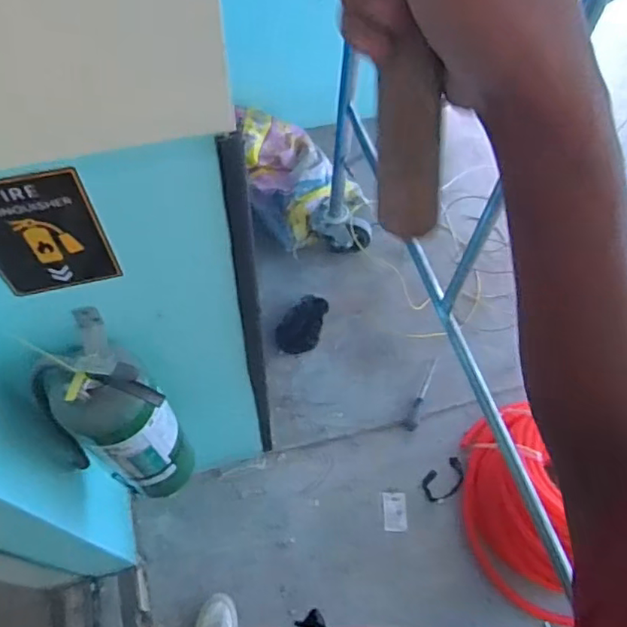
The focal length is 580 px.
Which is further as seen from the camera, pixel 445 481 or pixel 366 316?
pixel 366 316

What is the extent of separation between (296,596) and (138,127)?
1166mm

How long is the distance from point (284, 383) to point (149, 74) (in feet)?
3.75

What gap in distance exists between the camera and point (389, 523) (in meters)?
1.46

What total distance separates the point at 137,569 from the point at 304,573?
392 millimetres

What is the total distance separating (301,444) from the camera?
151.8 centimetres

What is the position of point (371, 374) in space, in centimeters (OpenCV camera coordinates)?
(16.2, 17.3, 163.0)

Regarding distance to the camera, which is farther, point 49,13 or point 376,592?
point 376,592

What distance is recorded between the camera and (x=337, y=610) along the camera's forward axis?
1.35 m

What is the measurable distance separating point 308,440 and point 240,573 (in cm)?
35.7

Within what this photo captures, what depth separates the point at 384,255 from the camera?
1.71 metres

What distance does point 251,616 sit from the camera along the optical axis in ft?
4.40

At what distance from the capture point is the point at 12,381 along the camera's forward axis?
2.753ft

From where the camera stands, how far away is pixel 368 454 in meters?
1.53

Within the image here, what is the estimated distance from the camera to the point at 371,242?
171.5 centimetres

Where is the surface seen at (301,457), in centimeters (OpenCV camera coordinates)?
(-3.1, 37.8, 151.7)

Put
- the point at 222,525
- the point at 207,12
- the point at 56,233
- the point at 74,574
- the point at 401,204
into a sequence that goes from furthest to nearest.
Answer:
the point at 222,525, the point at 74,574, the point at 56,233, the point at 207,12, the point at 401,204

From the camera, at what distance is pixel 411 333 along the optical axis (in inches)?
66.35

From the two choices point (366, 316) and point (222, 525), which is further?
point (366, 316)

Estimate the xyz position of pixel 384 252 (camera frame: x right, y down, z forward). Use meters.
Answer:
(0.210, -0.179, 1.707)

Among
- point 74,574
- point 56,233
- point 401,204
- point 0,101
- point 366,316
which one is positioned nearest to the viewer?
point 401,204

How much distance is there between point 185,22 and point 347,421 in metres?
1.22

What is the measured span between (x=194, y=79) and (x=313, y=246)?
124.2 cm
